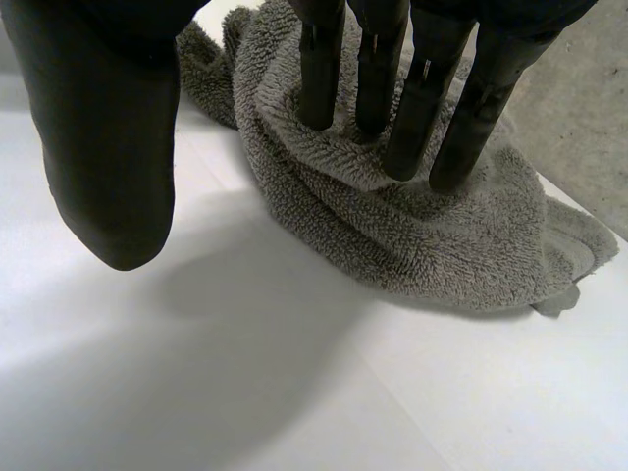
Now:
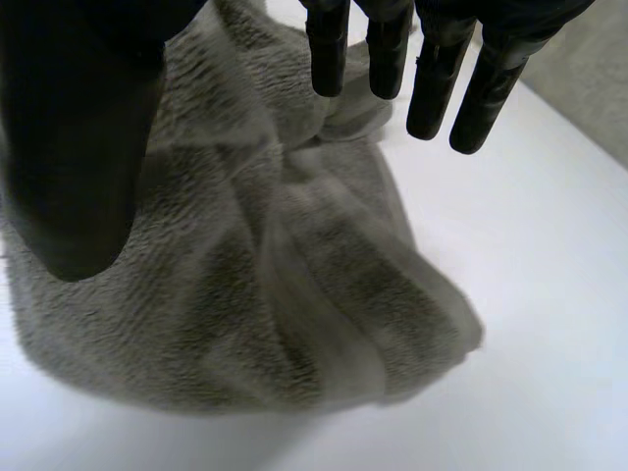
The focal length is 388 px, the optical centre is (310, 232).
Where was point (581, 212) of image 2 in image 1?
[590, 290]
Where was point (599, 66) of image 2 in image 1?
[571, 114]
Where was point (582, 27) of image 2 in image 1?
[549, 73]
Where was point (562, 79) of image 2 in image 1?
[532, 128]
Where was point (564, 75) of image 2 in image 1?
[533, 123]
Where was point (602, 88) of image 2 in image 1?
[577, 139]
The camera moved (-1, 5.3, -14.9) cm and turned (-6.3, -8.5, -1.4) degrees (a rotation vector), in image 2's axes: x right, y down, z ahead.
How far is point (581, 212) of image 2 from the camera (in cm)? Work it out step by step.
Same point in image 1: (590, 290)
Lens distortion: small
Without the rotation = (590, 290) rotated by (6.3, 8.5, 1.4) degrees = (683, 260)
Shift in x = 683 - 581 = 102 px
Pixels from centre = 683 - 310 = 373 px
Depth = (focal length · move right - pixels from centre · move ahead) / shift = (388 · (-1) - 373 · (-14.9)) / 102 = (-388 - (-5557.7)) / 102 = 5169.7 / 102 = 50.7 cm
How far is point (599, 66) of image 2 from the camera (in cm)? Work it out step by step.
Same point in image 1: (571, 114)
Lens distortion: small
Without the rotation = (571, 114) rotated by (6.3, 8.5, 1.4) degrees = (683, 55)
Shift in x = 683 - 599 = 84 px
Pixels from centre = 683 - 310 = 373 px
Depth = (focal length · move right - pixels from centre · move ahead) / shift = (388 · (-1) - 373 · (-14.9)) / 84 = (-388 - (-5557.7)) / 84 = 5169.7 / 84 = 61.5 cm
